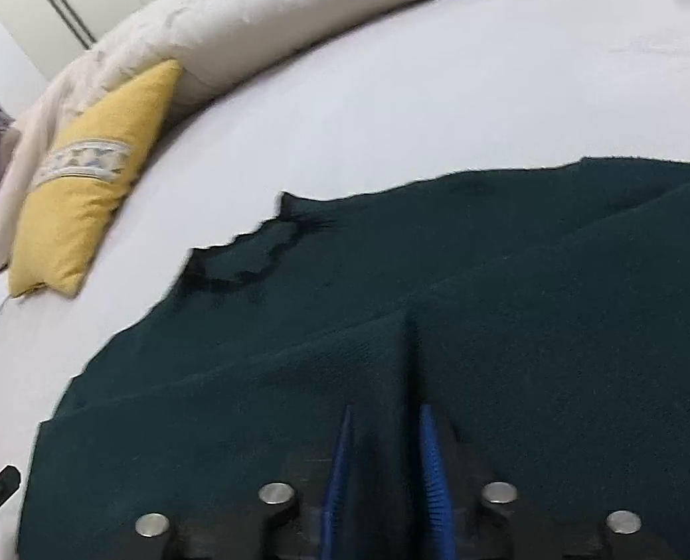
How much distance separates the camera from the spot at column 317, row 61?
A: 52 cm
B: 11 cm
C: 24 cm
D: 110 cm
A
If I'm looking through this camera, how far away is the spot at column 369, row 366?
A: 15 cm
B: 31 cm
C: 7 cm
D: 4 cm
A
For this image, is the spot at column 603, row 532 less than 4 cm away from the camera?
A: Yes
B: No
B
Need depth of the spot at column 315, row 24 from the camera.
A: 95 cm
B: 56 cm
B
In this picture, how far from the camera is the spot at column 171, row 440?
A: 37 cm
B: 18 cm
C: 76 cm
D: 9 cm
B
Estimate how far from the lens the spot at column 200, row 203 is.
A: 17 cm
B: 35 cm
B
How much distance separates the camera from the spot at column 243, row 470?
A: 15 cm
B: 4 cm
C: 8 cm
A
